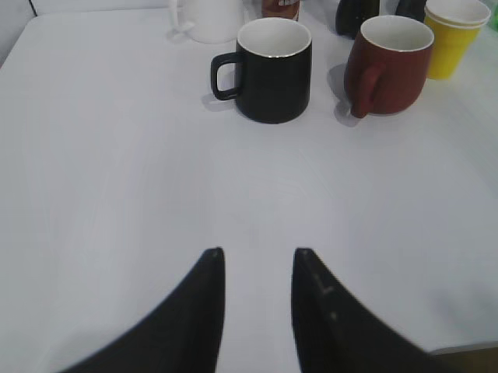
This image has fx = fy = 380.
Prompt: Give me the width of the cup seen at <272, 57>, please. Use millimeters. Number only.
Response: 107

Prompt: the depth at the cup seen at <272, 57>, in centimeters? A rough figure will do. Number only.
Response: 38

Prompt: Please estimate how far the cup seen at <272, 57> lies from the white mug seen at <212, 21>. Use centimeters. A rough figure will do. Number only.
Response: 20

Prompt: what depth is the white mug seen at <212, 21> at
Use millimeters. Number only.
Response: 538

